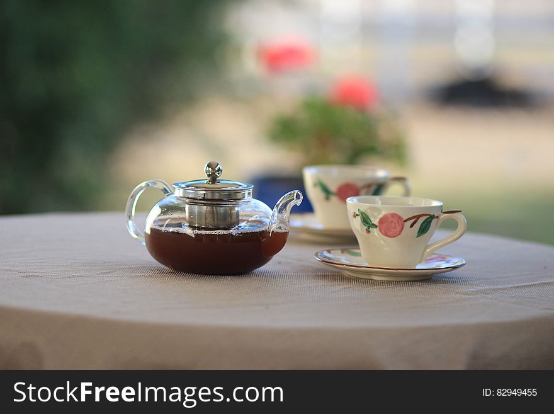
(1) How far does the white teacup at (399,228) lie from the point of view of this shot?
Solution: 1048 mm.
(2) Tell me how far into the scene the surface at (363,213) sits, measured from the camera.
Solution: 1061 mm.
(3) What's the distance from my viewpoint to the saucer at (385,273)?
Solution: 1045 mm.
(4) Tell me the distance from the viewpoint to the surface at (227,336).
Solution: 892 mm.
